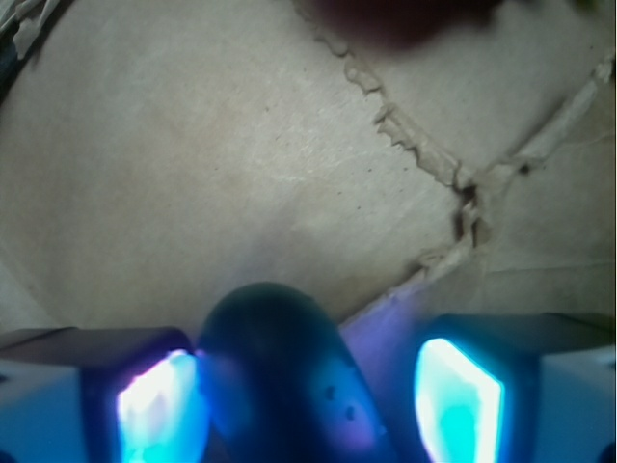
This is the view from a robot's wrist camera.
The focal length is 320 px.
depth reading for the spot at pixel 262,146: 2.8in
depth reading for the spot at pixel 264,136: 2.8in
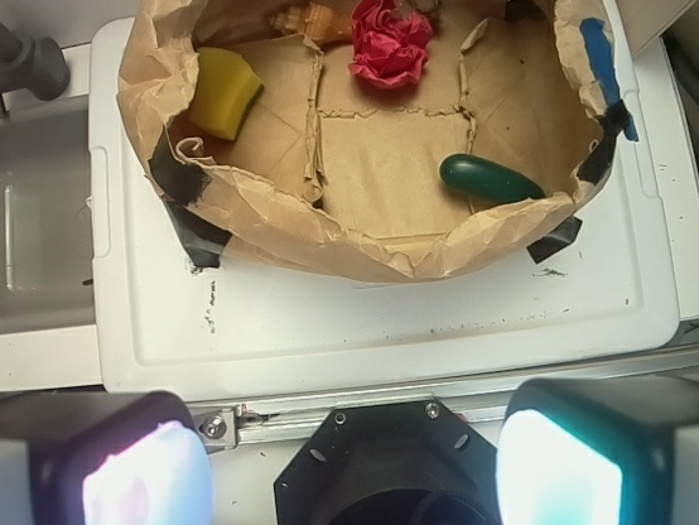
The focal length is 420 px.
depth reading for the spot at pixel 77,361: 12.2in
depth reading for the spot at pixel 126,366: 11.1in
